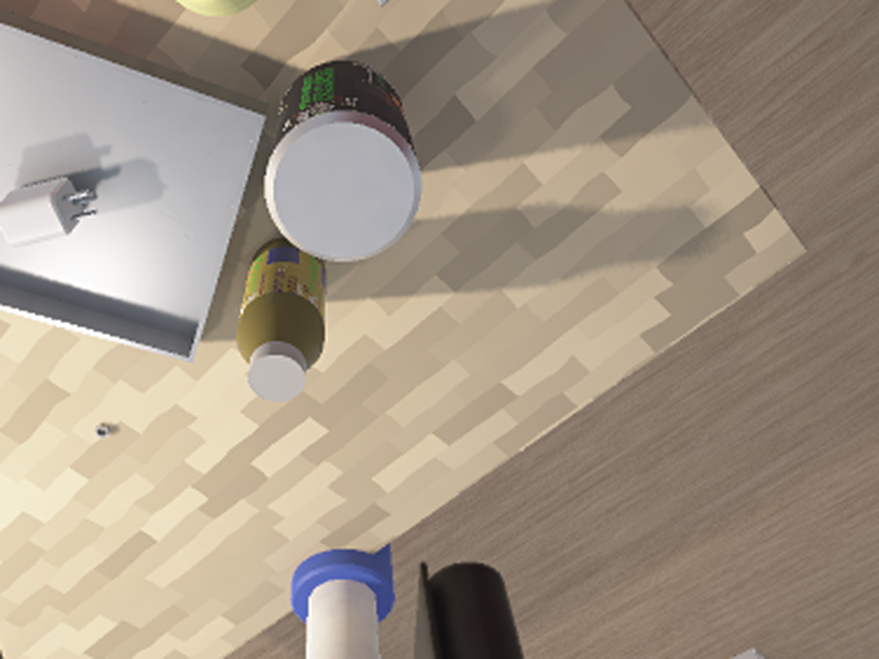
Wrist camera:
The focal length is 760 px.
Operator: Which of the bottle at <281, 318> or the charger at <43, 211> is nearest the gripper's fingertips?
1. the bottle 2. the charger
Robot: 1. the bottle
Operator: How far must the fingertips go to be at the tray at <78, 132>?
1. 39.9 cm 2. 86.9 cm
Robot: 1. 39.9 cm
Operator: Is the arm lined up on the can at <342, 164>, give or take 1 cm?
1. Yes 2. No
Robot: 2. No
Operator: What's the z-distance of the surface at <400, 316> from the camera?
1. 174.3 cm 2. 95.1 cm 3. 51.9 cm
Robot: 3. 51.9 cm
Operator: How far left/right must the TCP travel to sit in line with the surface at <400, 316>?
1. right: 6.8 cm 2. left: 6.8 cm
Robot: 1. right: 6.8 cm
